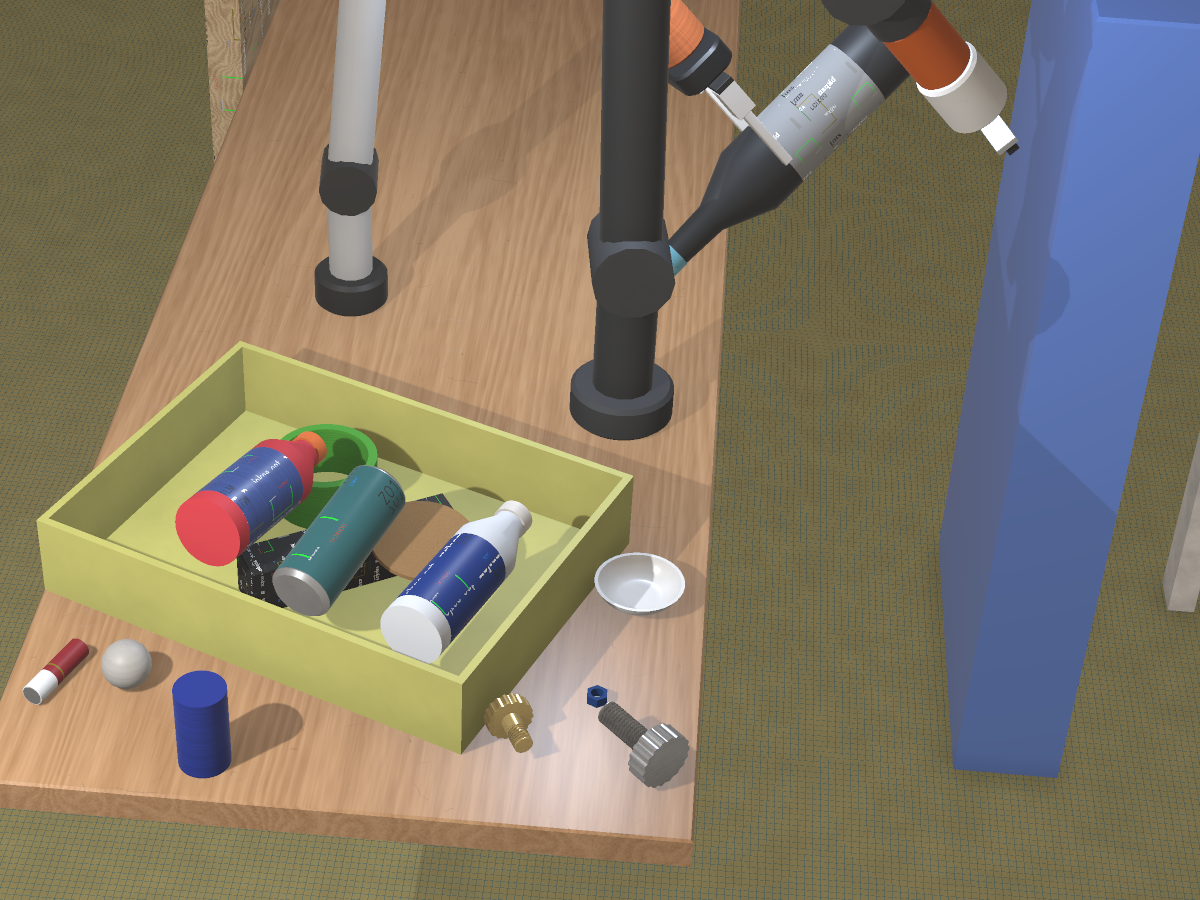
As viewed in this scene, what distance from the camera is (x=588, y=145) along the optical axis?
2636 mm

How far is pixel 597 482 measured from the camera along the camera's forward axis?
2.057 metres

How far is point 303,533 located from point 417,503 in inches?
3.95

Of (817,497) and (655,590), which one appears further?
(817,497)

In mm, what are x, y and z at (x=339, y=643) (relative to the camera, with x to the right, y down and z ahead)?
(-204, 151, 1866)

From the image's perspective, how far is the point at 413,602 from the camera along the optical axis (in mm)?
1866

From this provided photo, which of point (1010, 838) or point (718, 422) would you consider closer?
point (1010, 838)

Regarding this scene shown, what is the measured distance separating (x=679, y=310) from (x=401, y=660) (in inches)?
26.02

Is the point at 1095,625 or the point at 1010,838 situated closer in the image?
the point at 1010,838

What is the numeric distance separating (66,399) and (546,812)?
2112 mm

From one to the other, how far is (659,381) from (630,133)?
285 mm

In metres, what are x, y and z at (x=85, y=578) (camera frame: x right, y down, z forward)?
(-0.425, 0.106, 1.970)

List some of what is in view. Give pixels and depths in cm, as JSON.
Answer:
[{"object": "bolt", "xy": [510, 720], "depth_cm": 186.6}]

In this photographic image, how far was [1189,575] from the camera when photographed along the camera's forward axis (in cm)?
341.8

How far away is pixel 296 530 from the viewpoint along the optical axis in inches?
81.74

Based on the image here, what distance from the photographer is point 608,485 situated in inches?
80.81

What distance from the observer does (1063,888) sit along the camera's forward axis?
302.2cm

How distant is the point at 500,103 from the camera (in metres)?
2.702
